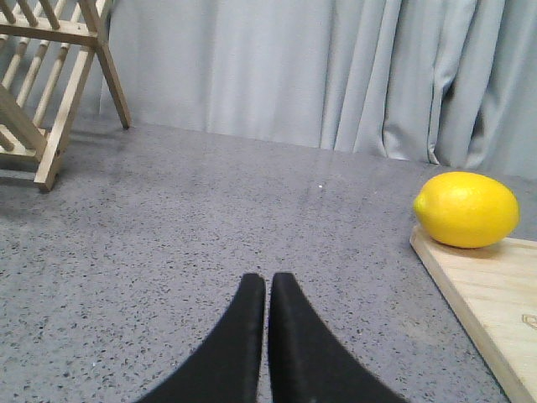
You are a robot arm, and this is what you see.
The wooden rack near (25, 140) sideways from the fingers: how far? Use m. Left 0.213m.
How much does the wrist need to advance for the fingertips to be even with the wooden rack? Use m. 0.268m.
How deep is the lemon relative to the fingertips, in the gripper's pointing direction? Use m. 0.204m.
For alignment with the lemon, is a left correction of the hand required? No.
